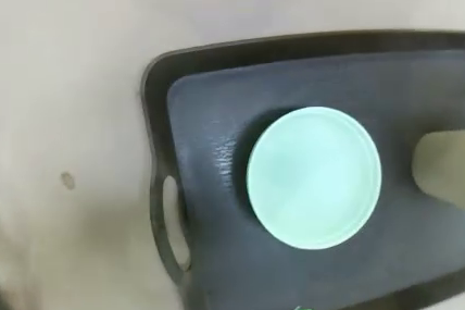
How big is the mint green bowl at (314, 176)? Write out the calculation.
Real size ≈ 11.3 cm
Opposite edges: (313, 107), (313, 249)
Apparent size = 249 - 107 = 142 px
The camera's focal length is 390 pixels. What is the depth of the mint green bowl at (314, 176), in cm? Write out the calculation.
Distance from the camera = focal length × real size / apparent size = 390 × 11.3 / 142 = 31.0 cm
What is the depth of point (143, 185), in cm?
34.7
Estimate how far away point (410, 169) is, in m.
0.369
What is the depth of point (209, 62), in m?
0.321
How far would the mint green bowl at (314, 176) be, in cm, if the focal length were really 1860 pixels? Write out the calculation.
Distance from the camera = focal length × real size / apparent size = 1860 × 11.3 / 142 = 148.0 cm
